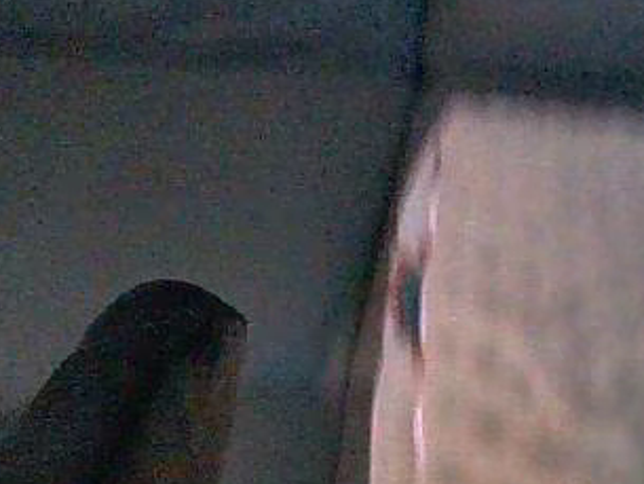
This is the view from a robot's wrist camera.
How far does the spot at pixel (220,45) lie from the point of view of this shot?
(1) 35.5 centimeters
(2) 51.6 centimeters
2
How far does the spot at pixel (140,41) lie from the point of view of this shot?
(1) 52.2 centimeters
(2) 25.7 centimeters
1
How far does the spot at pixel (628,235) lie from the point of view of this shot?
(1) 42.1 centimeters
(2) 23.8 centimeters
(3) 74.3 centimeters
2
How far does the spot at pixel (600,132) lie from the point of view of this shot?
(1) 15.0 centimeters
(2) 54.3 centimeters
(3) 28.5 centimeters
3
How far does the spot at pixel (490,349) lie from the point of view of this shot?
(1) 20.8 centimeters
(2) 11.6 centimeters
1
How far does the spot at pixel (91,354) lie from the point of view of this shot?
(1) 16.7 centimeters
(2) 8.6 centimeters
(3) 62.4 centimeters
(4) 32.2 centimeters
2
